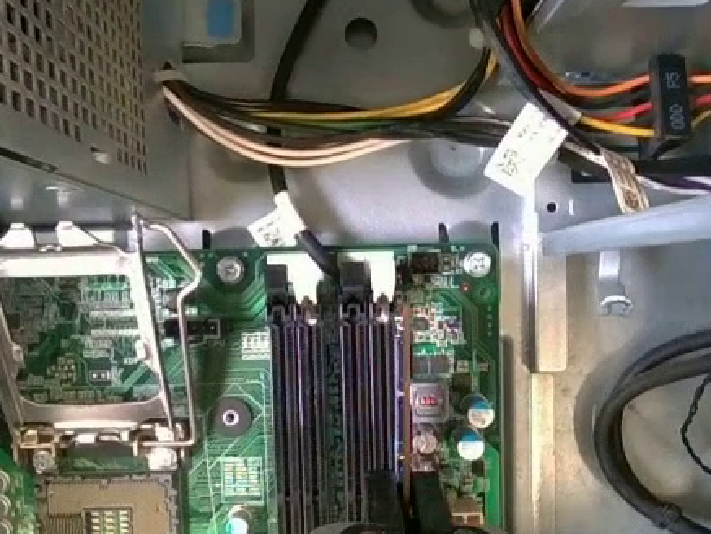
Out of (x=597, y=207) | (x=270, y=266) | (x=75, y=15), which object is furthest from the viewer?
(x=597, y=207)

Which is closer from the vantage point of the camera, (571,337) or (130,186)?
(130,186)

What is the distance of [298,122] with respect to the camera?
0.186 m

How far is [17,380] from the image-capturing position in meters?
0.180

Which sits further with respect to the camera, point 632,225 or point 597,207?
point 597,207

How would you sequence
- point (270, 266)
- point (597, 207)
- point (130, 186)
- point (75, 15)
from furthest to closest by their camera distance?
point (597, 207) → point (270, 266) → point (130, 186) → point (75, 15)

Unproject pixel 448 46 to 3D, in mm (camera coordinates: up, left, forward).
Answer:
(67, -28, 201)

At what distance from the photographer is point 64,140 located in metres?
0.114

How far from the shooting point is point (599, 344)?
0.204m

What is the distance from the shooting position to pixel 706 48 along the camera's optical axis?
0.167m

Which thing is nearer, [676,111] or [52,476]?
[676,111]

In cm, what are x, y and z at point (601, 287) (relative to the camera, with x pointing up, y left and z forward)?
(-0.6, -7.1, 18.5)

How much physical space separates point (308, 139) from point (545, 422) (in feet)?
0.378

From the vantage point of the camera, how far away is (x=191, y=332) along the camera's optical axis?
18.5cm

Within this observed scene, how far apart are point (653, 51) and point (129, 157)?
0.434 ft

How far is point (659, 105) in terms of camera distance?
16.5cm

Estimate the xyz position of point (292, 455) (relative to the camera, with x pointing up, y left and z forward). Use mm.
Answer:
(-55, 18, 183)

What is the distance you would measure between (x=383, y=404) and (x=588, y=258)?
0.265 feet

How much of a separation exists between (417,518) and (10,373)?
0.392ft

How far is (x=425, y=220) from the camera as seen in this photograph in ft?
0.656

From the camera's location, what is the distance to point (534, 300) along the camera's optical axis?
196 millimetres

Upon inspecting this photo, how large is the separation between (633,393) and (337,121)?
122 mm

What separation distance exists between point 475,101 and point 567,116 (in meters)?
0.038
